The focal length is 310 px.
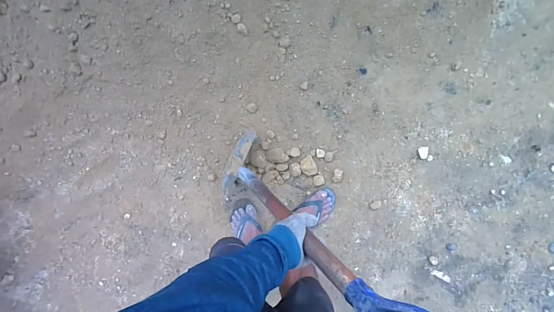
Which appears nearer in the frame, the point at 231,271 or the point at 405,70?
the point at 231,271

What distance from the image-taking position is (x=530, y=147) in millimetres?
1144

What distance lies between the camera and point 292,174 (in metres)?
1.169

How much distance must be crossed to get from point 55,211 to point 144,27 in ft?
2.510

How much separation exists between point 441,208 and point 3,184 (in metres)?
1.642

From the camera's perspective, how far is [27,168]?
117.2 cm

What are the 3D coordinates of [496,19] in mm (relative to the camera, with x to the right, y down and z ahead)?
(788, -487, 1110)

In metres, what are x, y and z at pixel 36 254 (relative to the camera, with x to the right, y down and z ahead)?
(-0.924, 0.378, 1.190)

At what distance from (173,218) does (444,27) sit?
123.3 centimetres

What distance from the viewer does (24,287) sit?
1188mm

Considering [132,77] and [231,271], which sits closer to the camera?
[231,271]

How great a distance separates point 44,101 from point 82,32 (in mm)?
300

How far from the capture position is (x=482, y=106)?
3.733 feet

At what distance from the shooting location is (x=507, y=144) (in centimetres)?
114.9

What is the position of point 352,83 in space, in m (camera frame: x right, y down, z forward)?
(0.283, -0.270, 1.155)

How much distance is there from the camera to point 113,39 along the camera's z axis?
3.412ft

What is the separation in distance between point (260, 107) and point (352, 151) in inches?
15.11

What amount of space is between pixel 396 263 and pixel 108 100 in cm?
123.4

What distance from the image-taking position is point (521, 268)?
1.169m

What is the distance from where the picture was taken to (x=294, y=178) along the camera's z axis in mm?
1181
